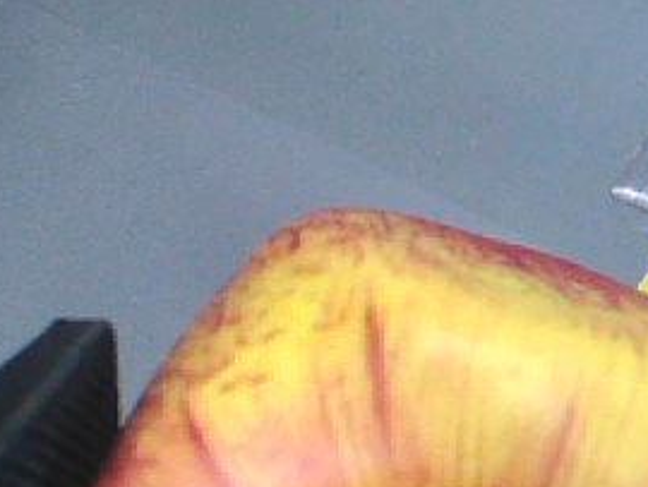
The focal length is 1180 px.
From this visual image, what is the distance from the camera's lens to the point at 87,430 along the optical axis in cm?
11.5

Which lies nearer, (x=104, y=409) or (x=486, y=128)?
(x=104, y=409)

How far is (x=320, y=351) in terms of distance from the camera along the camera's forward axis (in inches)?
3.78

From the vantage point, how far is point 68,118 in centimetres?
188.9

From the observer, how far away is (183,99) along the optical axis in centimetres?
179.8

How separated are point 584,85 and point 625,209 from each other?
20.7 centimetres

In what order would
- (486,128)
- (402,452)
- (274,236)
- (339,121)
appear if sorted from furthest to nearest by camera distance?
(339,121)
(486,128)
(274,236)
(402,452)

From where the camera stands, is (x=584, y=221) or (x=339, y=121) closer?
(x=584, y=221)

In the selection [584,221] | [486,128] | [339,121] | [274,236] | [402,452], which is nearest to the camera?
[402,452]

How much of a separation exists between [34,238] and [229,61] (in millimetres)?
378

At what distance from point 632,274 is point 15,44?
1.21 meters

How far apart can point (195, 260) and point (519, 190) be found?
0.45 m

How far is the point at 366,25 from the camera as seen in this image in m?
1.72

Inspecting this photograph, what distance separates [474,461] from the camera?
92 millimetres

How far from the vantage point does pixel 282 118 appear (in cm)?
168.3

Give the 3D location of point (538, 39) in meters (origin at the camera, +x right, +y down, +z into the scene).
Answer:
(0.286, -0.272, 1.551)

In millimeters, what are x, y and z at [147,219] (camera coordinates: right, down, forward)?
(-242, -35, 1686)

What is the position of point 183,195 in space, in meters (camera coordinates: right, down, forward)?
(-0.194, -0.068, 1.679)

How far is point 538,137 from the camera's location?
146.1 cm

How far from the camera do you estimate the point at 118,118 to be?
183.8cm

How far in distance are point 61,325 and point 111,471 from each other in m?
0.02

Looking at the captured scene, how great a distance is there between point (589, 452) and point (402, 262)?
0.02 meters
